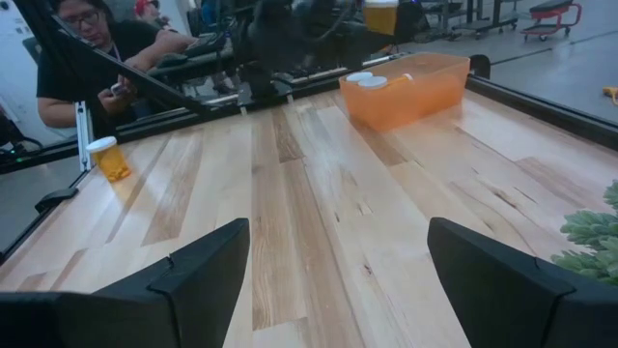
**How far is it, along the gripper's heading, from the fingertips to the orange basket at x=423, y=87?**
401mm

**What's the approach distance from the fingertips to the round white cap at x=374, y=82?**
417mm

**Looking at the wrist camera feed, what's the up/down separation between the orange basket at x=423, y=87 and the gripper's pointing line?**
Up 15mm

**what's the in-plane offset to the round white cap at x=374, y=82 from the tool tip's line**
Right 89mm and up 21mm

